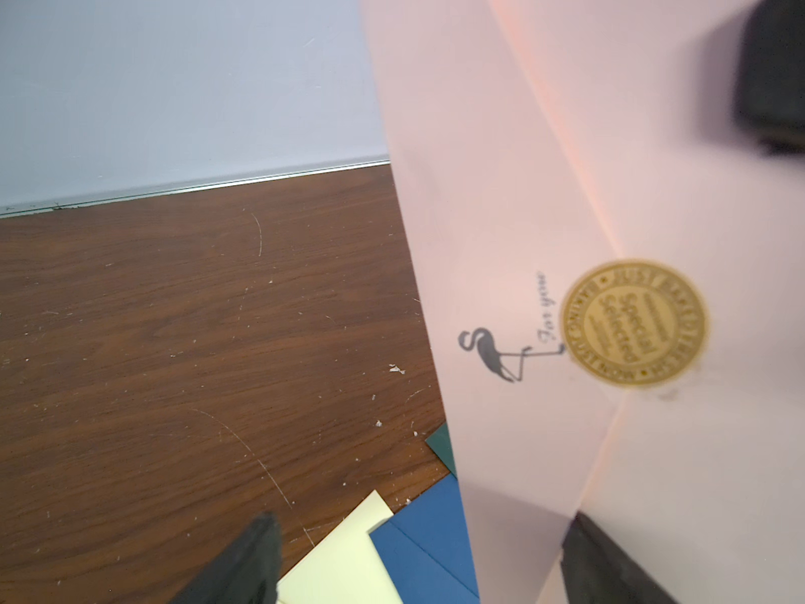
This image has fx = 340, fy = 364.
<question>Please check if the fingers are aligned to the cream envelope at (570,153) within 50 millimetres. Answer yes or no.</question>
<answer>no</answer>
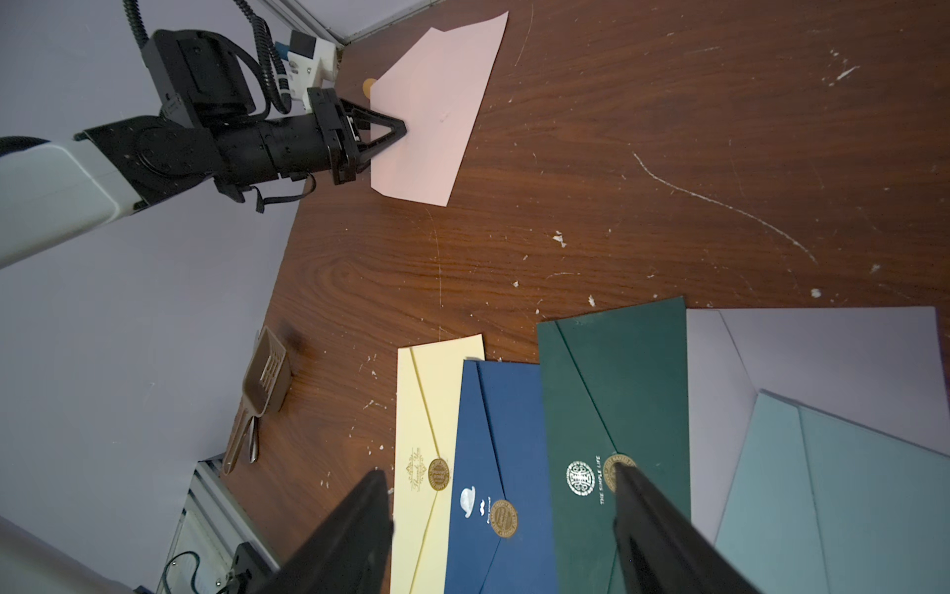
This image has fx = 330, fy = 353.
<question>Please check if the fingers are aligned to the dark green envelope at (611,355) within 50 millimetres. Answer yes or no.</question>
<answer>no</answer>
